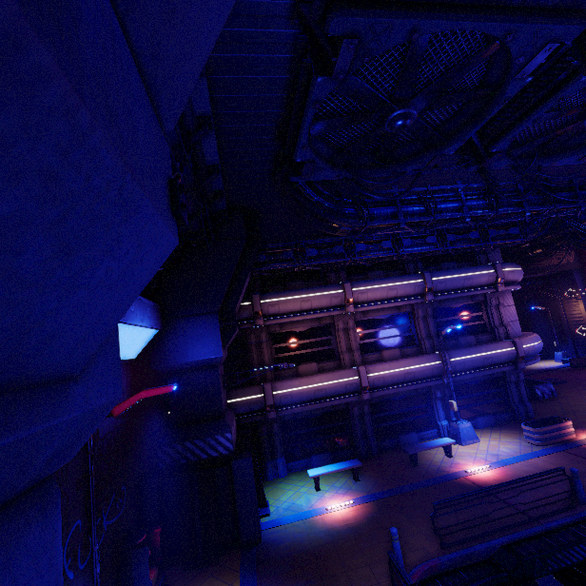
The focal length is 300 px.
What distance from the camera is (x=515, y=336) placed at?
19.1 m

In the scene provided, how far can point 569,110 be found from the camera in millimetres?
8436

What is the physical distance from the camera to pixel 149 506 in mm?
10439

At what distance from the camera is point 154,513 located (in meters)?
10.4

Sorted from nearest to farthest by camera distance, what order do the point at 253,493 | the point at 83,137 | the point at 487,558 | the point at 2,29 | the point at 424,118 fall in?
the point at 2,29, the point at 83,137, the point at 487,558, the point at 424,118, the point at 253,493

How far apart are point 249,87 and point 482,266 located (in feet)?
56.7

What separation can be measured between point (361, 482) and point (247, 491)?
5.60 m

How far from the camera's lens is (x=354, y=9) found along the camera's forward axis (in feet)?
15.2

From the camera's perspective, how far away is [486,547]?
8.83m

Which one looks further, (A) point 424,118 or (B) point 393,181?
(B) point 393,181

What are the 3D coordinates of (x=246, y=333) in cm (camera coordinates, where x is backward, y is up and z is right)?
(-1648, -217, -248)

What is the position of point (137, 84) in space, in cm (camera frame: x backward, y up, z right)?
(-150, 103, -77)

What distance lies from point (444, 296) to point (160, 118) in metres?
18.9

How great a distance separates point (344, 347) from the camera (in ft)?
56.3

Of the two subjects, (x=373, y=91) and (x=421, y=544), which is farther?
(x=421, y=544)

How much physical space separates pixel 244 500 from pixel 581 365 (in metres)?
33.6

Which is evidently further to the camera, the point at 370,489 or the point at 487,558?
the point at 370,489

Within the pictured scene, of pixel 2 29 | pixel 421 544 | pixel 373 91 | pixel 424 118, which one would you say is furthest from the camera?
pixel 421 544

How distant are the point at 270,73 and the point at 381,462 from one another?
16654 mm

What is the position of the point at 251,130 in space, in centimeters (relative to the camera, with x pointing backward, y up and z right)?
(-861, 461, -117)

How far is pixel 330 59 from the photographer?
5.54 m

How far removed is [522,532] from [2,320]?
13.4 meters

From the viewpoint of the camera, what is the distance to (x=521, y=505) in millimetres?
10361
